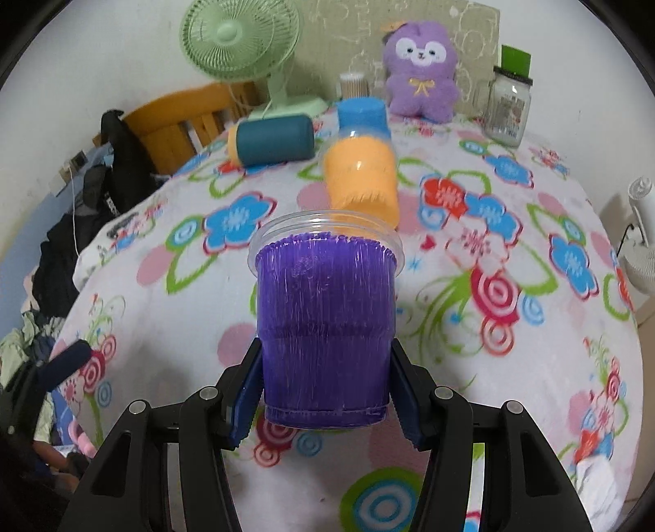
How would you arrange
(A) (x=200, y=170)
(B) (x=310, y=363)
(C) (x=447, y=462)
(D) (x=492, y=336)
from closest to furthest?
1. (C) (x=447, y=462)
2. (B) (x=310, y=363)
3. (D) (x=492, y=336)
4. (A) (x=200, y=170)

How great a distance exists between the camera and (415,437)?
65mm

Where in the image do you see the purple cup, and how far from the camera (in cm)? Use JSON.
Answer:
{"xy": [326, 327], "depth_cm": 8.5}

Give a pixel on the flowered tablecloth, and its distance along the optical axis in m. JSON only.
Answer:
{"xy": [512, 327], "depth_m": 0.147}

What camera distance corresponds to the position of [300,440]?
0.424 feet

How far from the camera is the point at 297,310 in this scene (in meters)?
0.087

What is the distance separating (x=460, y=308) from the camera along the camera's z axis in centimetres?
16.3

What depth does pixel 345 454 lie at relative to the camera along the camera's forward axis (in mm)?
121

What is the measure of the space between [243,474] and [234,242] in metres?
0.199

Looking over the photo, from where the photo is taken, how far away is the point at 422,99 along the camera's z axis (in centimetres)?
32.9

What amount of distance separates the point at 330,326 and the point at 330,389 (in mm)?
22

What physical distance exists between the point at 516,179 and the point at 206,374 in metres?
0.407

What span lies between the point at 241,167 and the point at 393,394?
0.343m

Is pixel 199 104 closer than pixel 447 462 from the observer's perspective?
No

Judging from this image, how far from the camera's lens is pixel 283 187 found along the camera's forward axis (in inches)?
10.77

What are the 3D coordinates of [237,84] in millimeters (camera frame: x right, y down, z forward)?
(-208, -463, 435)

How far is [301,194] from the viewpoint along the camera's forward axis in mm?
259

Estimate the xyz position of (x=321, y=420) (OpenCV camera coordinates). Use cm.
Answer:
(-0.2, 4.8, 7.7)

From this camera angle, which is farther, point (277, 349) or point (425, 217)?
point (425, 217)
